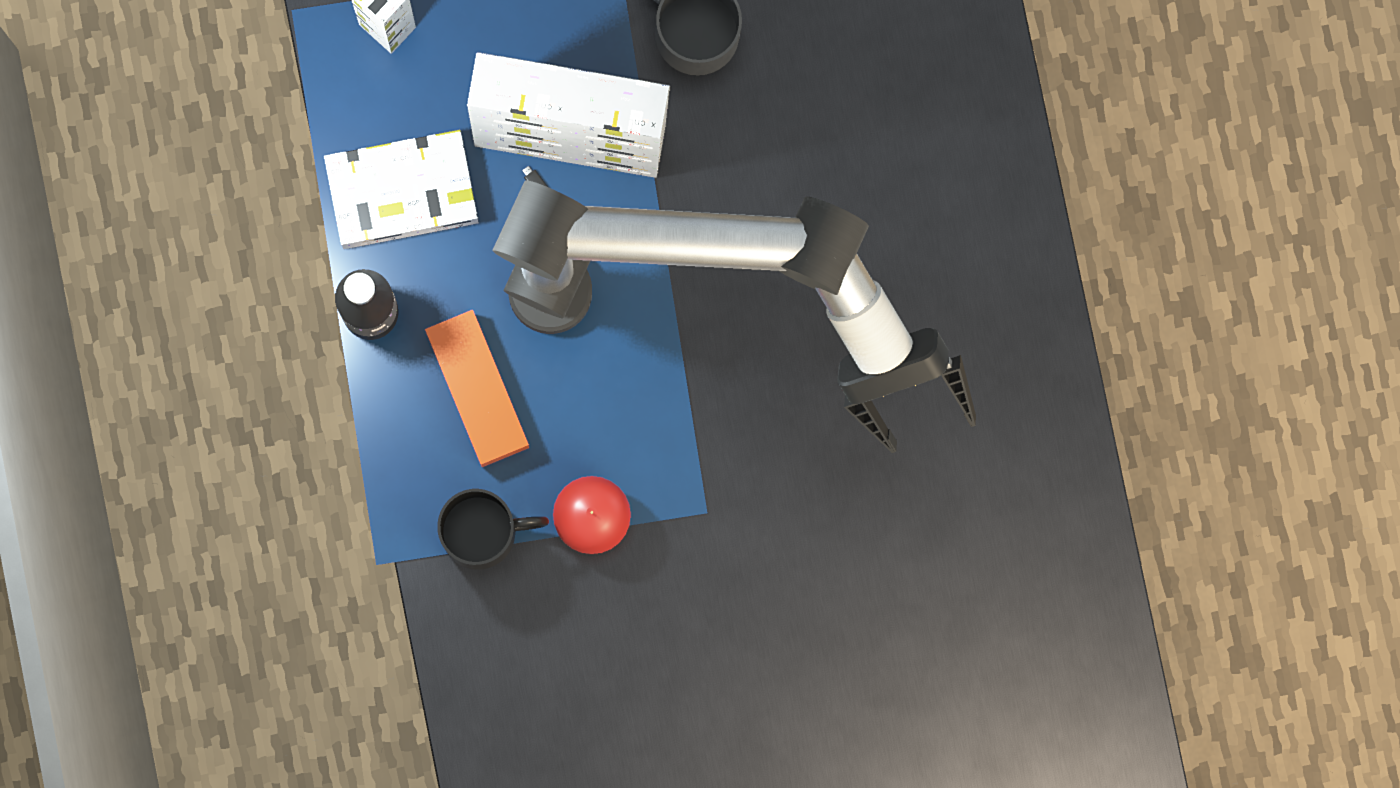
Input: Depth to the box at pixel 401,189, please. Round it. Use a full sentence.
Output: Measured from the camera, the box at pixel 401,189 is 4.8 meters away.
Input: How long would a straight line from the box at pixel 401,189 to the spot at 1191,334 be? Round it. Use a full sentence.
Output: Measured in 3D, the distance from the box at pixel 401,189 to the spot at 1191,334 is 1.2 meters.
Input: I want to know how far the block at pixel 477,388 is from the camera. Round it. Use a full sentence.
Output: From the look of it, the block at pixel 477,388 is 4.8 meters from the camera.
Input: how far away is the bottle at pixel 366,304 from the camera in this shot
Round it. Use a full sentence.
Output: The image puts the bottle at pixel 366,304 at a depth of 4.6 meters.
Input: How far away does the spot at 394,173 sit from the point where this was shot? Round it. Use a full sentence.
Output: The distance between the lens and the spot at 394,173 is 4.8 meters.
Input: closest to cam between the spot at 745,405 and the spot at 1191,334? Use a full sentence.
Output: The spot at 745,405 and the spot at 1191,334 differ in depth, and the closer of them is the spot at 745,405.
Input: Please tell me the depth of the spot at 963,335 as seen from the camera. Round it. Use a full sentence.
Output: The depth of the spot at 963,335 is 4.8 meters.
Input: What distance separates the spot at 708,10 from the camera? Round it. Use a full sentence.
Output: From the viewpoint of this photo, the spot at 708,10 is 4.8 meters away.
